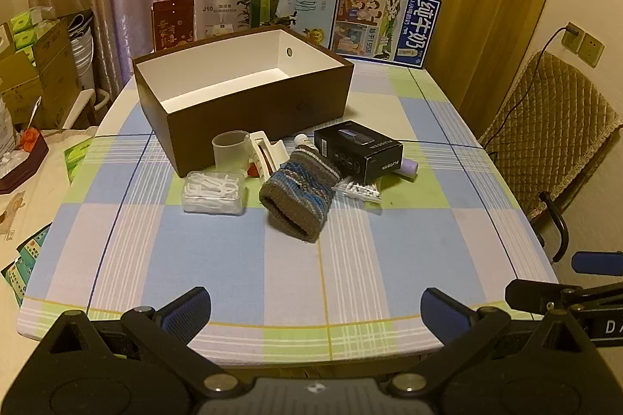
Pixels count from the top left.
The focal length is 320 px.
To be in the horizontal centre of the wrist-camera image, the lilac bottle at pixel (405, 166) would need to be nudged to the left.
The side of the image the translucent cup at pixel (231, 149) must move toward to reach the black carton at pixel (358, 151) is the right.
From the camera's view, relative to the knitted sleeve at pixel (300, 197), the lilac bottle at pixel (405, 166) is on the right.
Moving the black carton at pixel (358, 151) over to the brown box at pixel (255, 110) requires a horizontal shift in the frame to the left.
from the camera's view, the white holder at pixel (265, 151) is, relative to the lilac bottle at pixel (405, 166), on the left.
